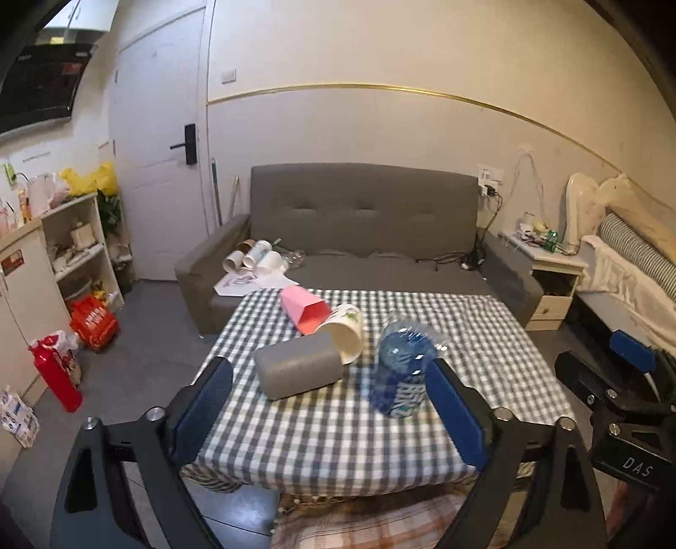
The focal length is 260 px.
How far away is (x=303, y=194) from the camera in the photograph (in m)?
1.201

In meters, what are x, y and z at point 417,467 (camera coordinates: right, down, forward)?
(0.098, 0.197, 0.225)

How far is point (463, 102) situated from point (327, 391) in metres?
1.450

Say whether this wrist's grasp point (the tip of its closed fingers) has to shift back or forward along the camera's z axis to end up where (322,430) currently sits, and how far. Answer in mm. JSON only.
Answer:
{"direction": "forward", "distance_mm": 145}

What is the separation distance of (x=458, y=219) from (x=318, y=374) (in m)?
1.153

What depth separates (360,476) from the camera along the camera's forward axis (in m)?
0.222

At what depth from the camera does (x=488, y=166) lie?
1.102m

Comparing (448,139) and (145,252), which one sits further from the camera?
(145,252)

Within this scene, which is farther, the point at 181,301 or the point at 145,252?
the point at 145,252

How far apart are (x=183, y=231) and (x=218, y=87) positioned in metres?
0.936

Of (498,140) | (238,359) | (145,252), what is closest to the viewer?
(238,359)

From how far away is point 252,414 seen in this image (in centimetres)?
29.2

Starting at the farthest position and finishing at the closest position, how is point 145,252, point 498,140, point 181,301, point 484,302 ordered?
point 145,252 → point 181,301 → point 498,140 → point 484,302

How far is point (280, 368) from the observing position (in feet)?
0.959

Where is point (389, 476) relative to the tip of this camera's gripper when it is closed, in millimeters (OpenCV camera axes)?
(65, 165, 88)

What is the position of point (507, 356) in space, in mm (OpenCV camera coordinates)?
(313, 118, 367)

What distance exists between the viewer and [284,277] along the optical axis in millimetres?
1060

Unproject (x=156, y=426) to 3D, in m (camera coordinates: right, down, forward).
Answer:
(-0.054, 0.043, 0.060)

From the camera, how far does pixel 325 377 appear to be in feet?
1.022

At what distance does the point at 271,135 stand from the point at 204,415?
140.1cm

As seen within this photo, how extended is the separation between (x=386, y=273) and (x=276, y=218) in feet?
1.977

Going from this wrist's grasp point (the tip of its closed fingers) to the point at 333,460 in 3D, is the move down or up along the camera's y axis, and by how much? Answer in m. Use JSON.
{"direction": "down", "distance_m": 0.153}

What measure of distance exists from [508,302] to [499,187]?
2.358 feet

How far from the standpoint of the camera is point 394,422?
28.2cm

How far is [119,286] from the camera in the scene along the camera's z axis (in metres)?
1.476

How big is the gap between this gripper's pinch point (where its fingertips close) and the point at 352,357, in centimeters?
25.4
